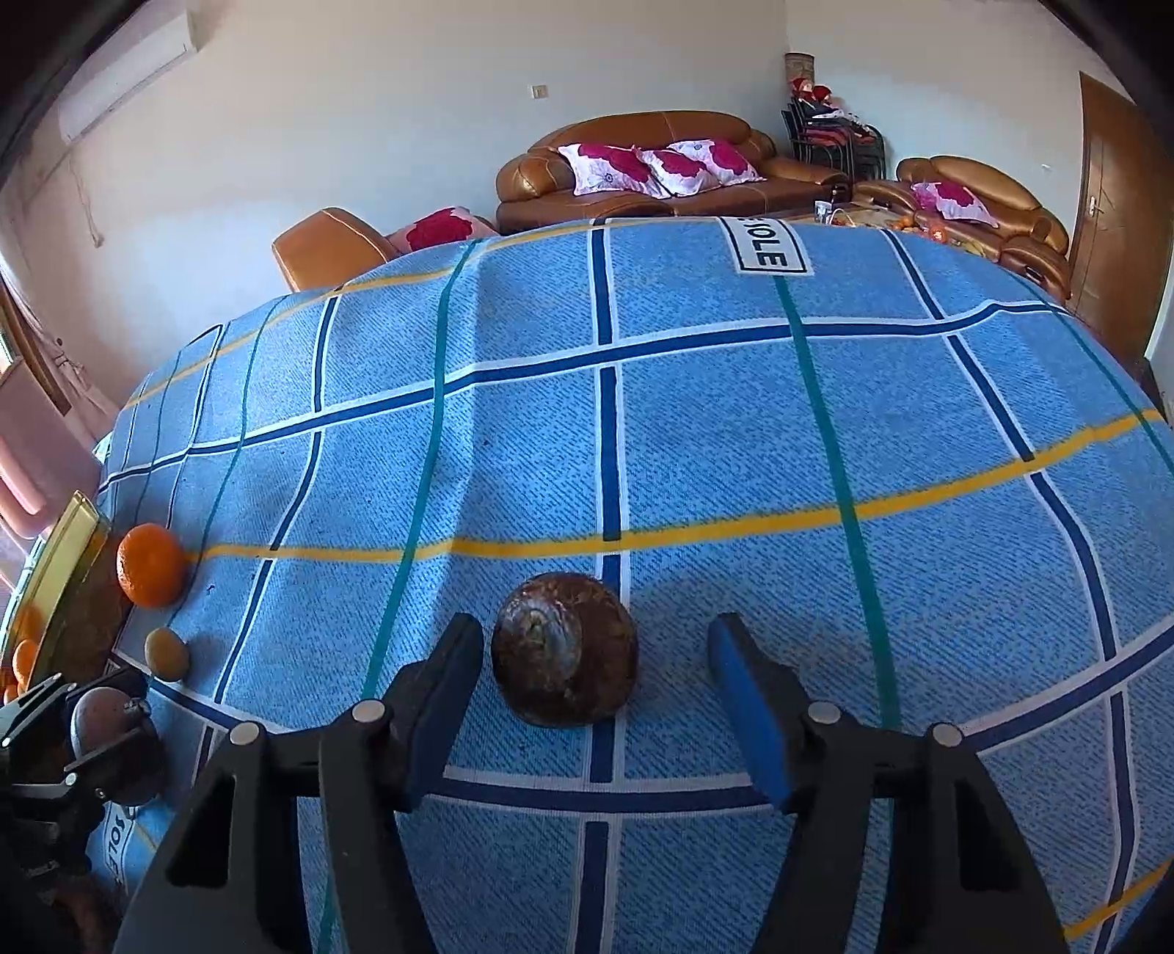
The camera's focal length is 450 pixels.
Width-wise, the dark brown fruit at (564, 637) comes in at 4 cm.
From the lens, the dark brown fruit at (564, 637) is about 10 cm away.
